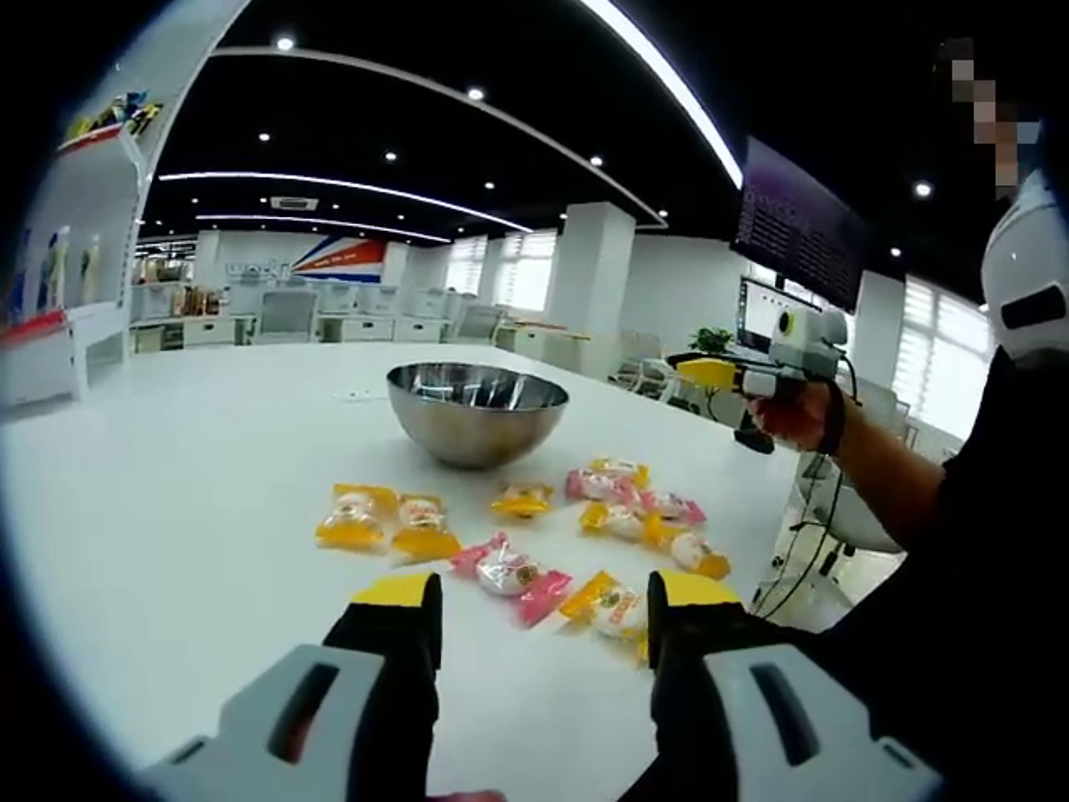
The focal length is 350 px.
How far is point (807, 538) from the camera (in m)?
1.518
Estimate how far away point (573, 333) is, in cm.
392.1
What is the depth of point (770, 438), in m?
0.645
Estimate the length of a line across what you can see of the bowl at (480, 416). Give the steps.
Actual size ≈ 15.8 cm
Edge pixels: (393, 407), (555, 425)
Size in pixels = sqrt((555 - 393)^2 + (425 - 407)^2) = 163 px
